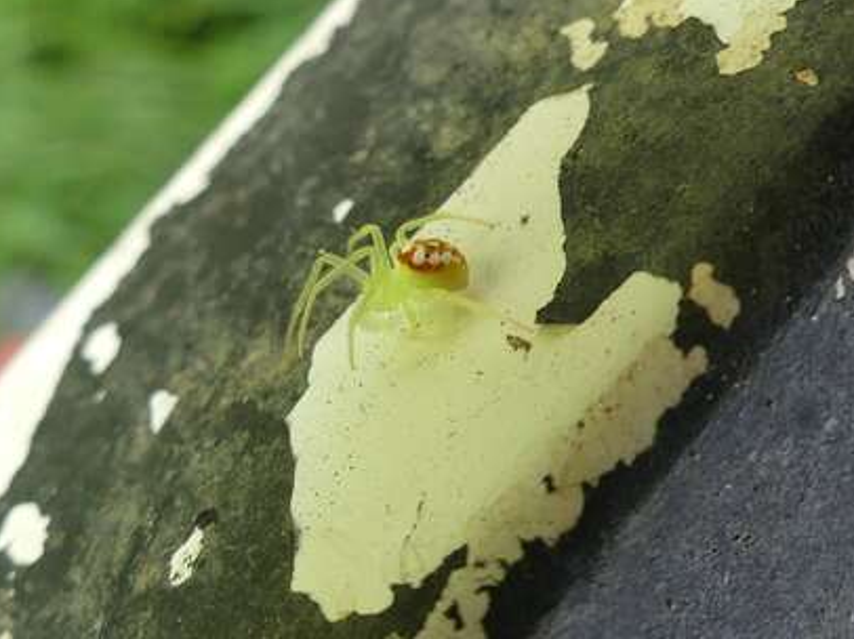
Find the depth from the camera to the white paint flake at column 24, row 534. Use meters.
around 0.123 m

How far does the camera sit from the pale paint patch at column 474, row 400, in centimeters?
around 10.7 cm

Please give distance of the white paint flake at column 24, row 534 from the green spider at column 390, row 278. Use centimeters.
around 2.9 cm

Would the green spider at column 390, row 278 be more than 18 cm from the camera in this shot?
no

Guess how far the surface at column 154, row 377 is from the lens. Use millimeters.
around 124 mm

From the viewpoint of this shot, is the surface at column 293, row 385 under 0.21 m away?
yes

